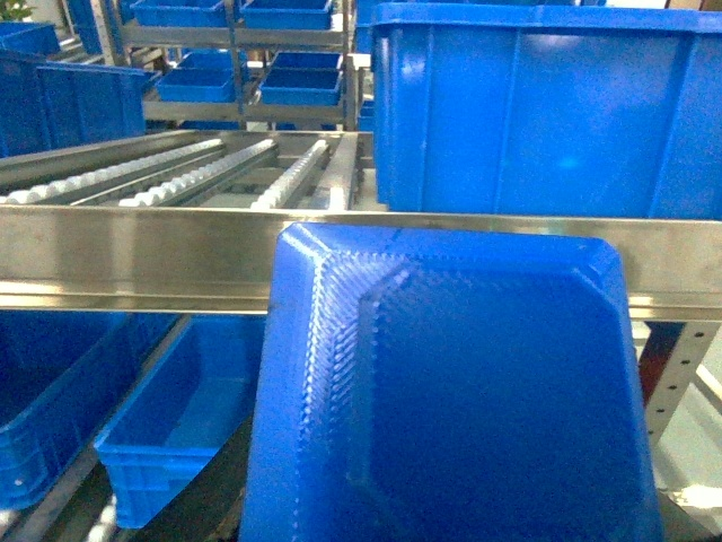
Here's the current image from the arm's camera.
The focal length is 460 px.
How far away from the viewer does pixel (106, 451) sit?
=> 0.656 m
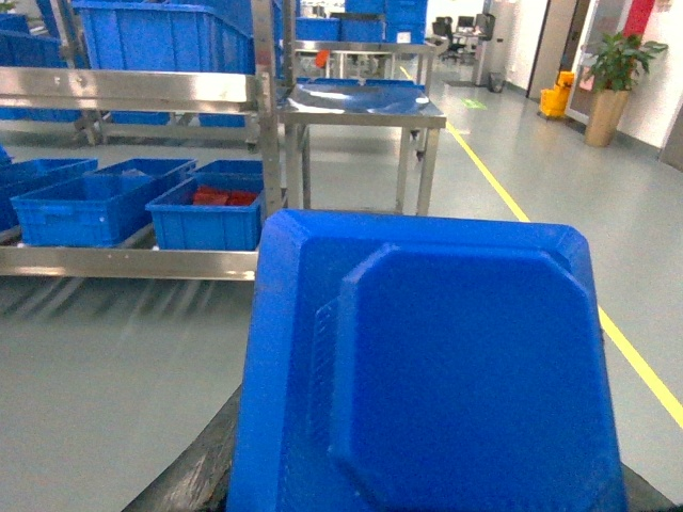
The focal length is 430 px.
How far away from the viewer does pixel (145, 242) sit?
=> 1.525 m
